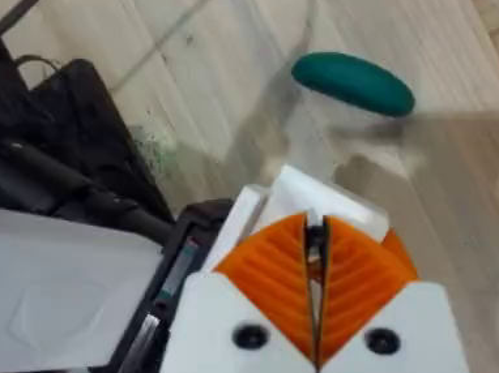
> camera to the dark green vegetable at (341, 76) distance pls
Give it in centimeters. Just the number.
33.0
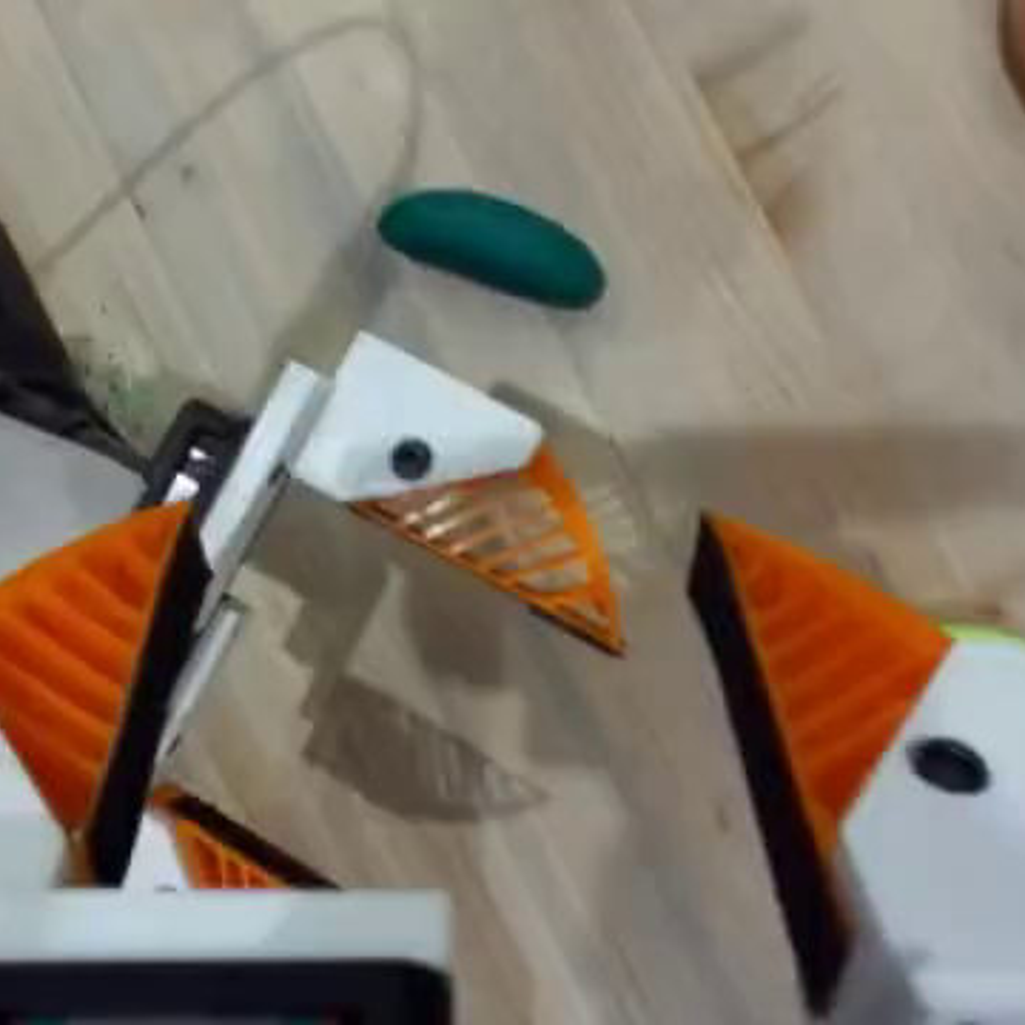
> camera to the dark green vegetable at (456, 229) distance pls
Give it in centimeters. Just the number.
39.2
